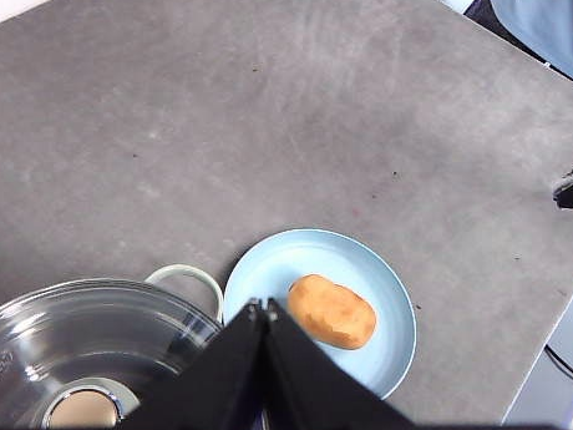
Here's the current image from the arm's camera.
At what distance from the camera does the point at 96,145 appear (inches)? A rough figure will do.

~26 inches.

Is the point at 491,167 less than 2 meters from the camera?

Yes.

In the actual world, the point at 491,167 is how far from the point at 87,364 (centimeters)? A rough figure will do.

~56 centimeters.

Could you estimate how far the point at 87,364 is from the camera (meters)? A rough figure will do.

~0.43 meters.

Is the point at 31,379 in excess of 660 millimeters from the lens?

No.

